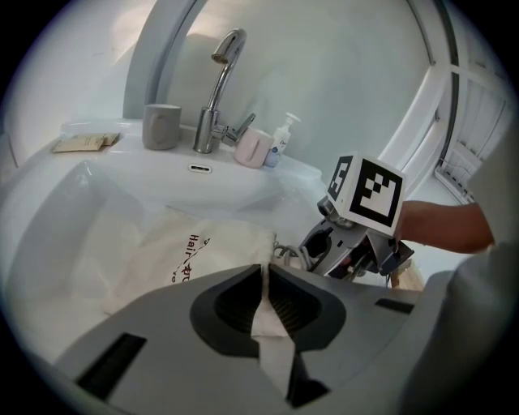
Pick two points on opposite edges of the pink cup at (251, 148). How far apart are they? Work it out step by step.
True size ≈ 9.4 cm
Opposite edges: (245, 165), (260, 130)
Size in pixels = sqrt((260 - 245)^2 + (165 - 130)^2) = 38 px
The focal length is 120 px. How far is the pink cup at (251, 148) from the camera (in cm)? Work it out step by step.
Distance = focal length * true size / size in pixels = 120 * 9.4 / 38 = 29.7 cm
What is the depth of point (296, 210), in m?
0.38
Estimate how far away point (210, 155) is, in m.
0.28
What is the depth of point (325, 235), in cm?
17.0
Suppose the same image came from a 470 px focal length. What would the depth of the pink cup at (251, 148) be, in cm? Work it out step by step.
Distance = focal length * true size / size in pixels = 470 * 9.4 / 38 = 116.3 cm
